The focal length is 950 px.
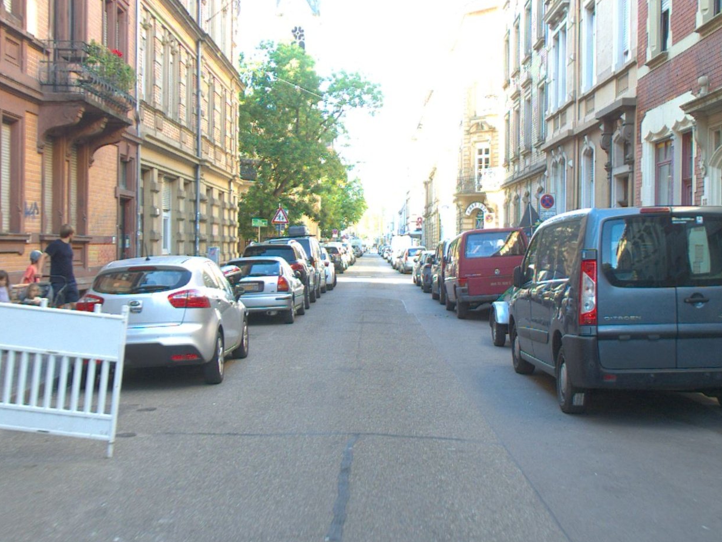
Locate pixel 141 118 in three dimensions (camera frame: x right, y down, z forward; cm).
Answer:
(-573, -379, 2459)

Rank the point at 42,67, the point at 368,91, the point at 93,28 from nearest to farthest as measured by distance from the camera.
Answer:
the point at 42,67
the point at 93,28
the point at 368,91

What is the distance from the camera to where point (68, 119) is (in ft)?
56.4

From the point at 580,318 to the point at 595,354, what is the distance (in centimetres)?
38

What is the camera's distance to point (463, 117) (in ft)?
197

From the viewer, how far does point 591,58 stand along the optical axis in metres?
26.2

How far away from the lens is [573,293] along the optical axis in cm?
892

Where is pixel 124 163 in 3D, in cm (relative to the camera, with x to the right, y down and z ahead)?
(-606, -263, 2416)

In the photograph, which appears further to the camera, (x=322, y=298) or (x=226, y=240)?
(x=226, y=240)

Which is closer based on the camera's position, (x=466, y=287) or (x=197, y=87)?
(x=466, y=287)

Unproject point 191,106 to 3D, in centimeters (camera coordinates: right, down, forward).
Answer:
(-578, -535, 3220)

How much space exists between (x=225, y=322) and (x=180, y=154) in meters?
18.5

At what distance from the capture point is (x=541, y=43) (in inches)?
1284

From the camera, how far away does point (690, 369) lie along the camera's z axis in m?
8.56

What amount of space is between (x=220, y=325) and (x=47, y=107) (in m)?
8.23

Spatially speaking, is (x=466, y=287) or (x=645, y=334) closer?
(x=645, y=334)

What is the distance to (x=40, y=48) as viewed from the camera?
17067 millimetres

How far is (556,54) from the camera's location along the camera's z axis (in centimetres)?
2998

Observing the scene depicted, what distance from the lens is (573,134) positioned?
88.3 ft

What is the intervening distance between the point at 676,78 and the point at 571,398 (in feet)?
35.4

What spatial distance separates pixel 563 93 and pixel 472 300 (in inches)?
382

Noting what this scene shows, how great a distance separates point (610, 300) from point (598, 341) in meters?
0.37

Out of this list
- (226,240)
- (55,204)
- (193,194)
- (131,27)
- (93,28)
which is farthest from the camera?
(226,240)
